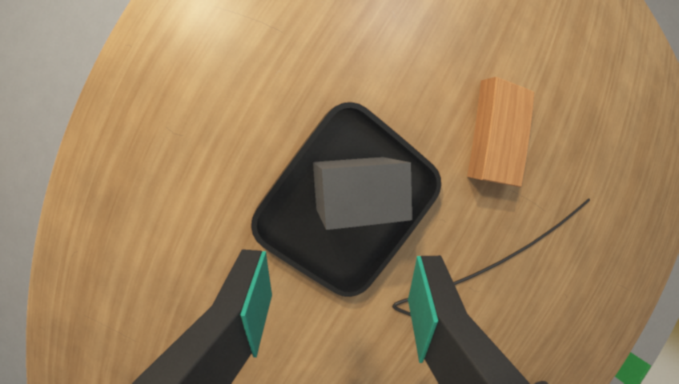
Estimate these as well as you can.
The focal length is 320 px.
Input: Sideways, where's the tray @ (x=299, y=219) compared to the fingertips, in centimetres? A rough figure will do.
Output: left 4 cm
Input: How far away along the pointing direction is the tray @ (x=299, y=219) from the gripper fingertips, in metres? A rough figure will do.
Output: 0.14 m
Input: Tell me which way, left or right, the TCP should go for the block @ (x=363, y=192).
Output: right
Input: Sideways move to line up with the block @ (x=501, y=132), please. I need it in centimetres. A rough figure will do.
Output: right 14 cm
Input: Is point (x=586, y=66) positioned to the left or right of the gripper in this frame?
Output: right
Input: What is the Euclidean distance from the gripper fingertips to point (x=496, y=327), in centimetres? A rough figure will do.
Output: 32 cm
